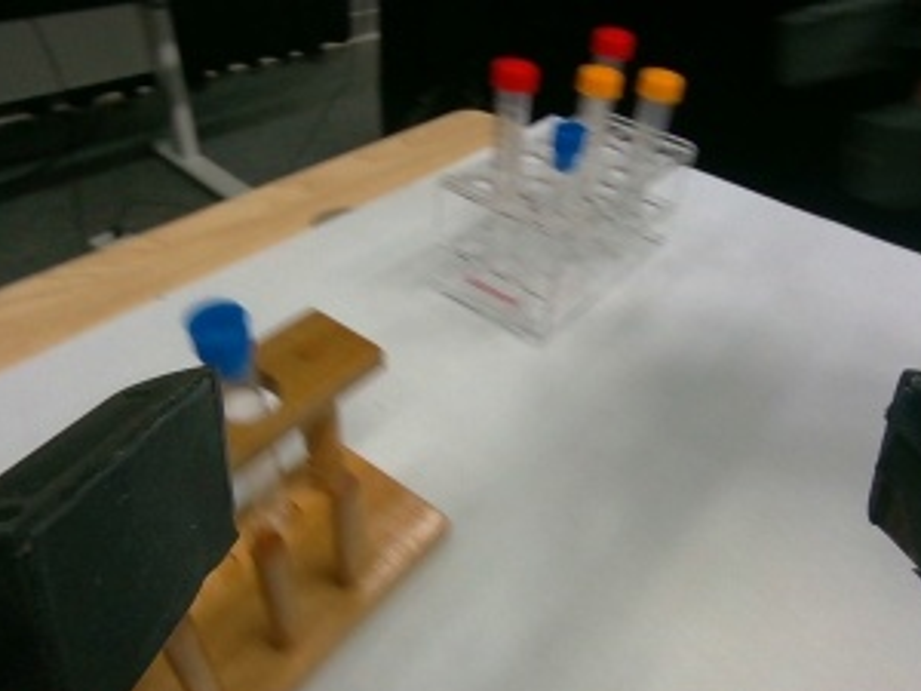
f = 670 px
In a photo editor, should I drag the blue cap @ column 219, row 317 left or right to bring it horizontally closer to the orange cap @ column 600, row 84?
right
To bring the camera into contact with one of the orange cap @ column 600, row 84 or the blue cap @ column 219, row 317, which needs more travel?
the orange cap
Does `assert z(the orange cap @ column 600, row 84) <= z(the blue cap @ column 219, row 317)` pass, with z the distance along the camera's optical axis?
no
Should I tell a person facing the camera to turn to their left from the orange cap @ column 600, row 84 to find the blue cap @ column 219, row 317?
no
